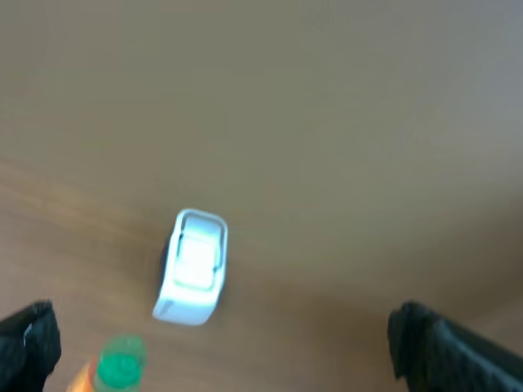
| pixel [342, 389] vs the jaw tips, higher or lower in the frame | Lower. |
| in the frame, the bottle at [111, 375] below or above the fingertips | Below. |
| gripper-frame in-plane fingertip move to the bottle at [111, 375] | 9.6 cm to the left / 18.5 cm down. |
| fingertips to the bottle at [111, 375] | 24.2 cm. |
